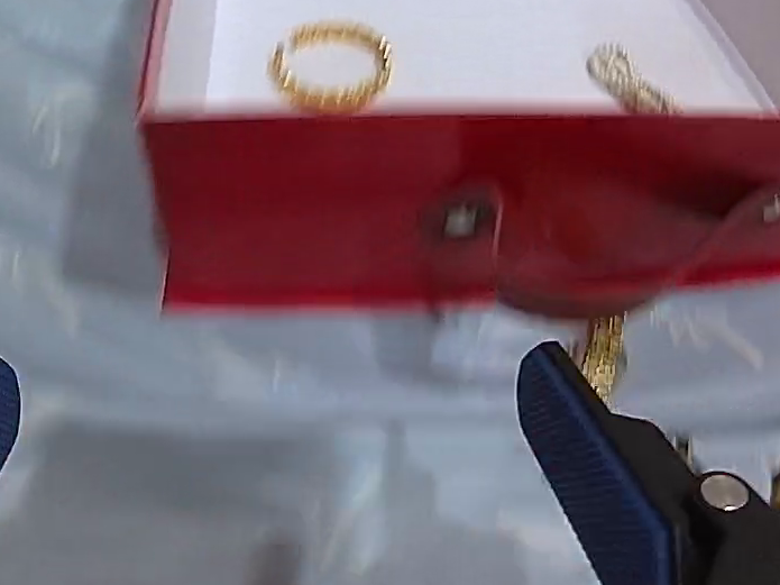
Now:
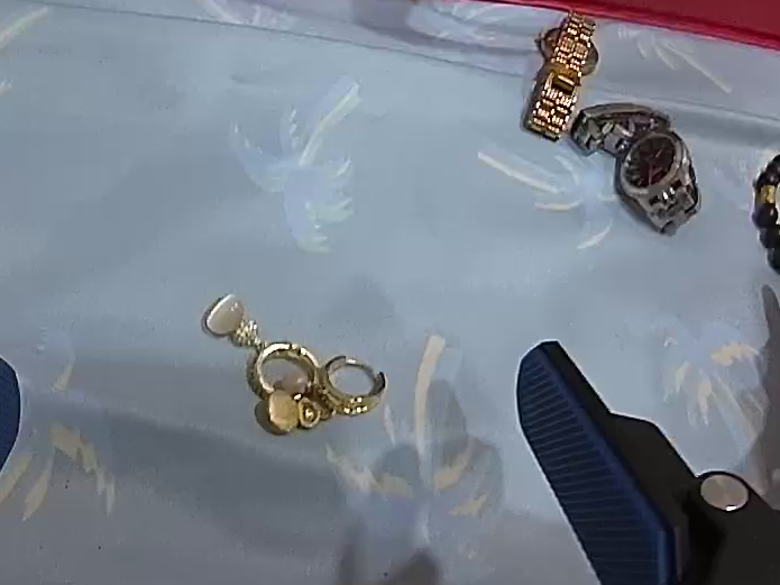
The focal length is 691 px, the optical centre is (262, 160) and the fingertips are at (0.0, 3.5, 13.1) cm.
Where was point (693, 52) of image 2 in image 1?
[725, 315]
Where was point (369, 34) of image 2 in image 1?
[392, 387]
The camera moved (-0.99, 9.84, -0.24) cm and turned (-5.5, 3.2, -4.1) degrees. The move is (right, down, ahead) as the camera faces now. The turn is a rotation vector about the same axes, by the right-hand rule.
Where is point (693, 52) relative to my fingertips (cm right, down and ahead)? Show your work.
Same point in image 1: (725, 315)
Lens distortion: too large to triangulate
Depth: about 24.6 cm
Right of the camera: about 18.0 cm
Down from the camera: about -4.5 cm
From the fingertips = (right, down, depth) - fingertips = (18.0, -4.5, 24.6) - (0.0, 3.5, 13.1) = (18.0, -8.0, 11.5) cm
Between the fingers? no
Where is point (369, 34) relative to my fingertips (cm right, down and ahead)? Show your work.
Same point in image 1: (392, 387)
Lens distortion: small
Corrected for the turn = (392, 387) rotated by (5.5, -3.2, 4.1) degrees = (336, 321)
Parallax in y = 321 - 34 = 287 px
Pixels from centre = 321 - 160 = 161 px
Depth = (focal length * move down - pixels from centre * move ahead) / parallax = (691 * 9.84 - 161 * (-0.24)) / 287 = (6799.44 - (-38.64)) / 287 = 6838.08 / 287 = 23.8 cm
Right of the camera = (x - centre x) * depth / focal length = (369 - 262) * 23.8 / 691 = 3.7 cm
Down from the camera = (y - centre y) * depth / focal length = (34 - 160) * 23.8 / 691 = -4.3 cm
From the fingertips = (right, down, depth) - fingertips = (3.7, -4.3, 23.8) - (0.0, 3.5, 13.1) = (3.7, -7.8, 10.7) cm
Between the fingers? no
